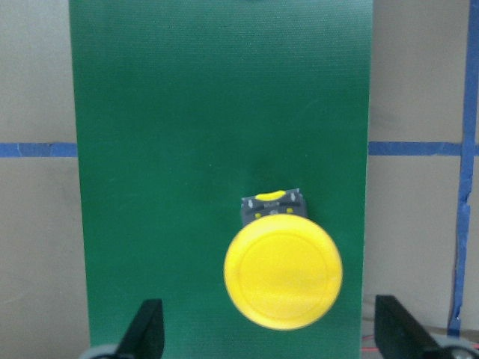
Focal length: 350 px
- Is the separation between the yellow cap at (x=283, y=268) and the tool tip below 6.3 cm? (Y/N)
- Y
